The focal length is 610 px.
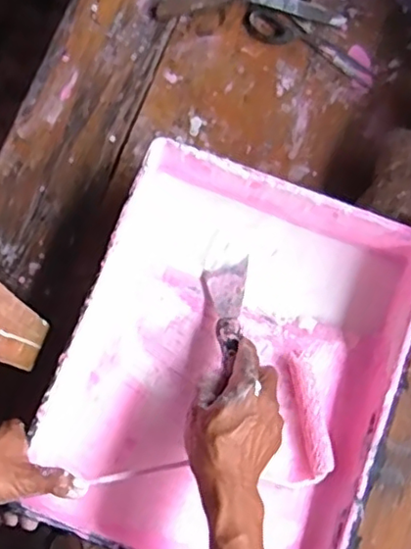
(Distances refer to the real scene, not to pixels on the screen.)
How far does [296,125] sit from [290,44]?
96mm

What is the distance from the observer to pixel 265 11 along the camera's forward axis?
0.702 meters

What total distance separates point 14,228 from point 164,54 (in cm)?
25.6

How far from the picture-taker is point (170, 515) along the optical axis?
52.4cm

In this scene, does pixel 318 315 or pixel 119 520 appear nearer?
pixel 119 520

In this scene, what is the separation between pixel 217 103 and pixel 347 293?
25.1 cm

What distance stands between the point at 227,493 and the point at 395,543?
25.1 centimetres

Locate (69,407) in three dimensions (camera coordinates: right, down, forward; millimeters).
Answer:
(-121, 118, 529)

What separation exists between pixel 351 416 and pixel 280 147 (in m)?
0.292

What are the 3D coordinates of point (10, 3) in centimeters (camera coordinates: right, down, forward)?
(-48.5, -66.9, 151.8)

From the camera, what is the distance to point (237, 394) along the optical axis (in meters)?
0.466

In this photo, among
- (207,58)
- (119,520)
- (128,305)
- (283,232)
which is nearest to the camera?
(119,520)

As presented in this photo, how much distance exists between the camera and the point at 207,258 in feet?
1.986

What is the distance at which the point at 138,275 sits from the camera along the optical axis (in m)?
0.583

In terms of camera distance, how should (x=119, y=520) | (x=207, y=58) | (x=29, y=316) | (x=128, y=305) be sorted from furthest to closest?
(x=207, y=58) > (x=128, y=305) > (x=119, y=520) > (x=29, y=316)

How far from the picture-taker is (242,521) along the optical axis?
424mm

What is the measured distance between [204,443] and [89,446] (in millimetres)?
129

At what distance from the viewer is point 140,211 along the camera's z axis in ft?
1.965

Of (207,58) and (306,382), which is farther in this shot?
(207,58)

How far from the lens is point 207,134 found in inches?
26.36

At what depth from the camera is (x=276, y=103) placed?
0.686 meters

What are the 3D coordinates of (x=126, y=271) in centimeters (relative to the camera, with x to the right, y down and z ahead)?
(-7.6, -0.3, 58.0)
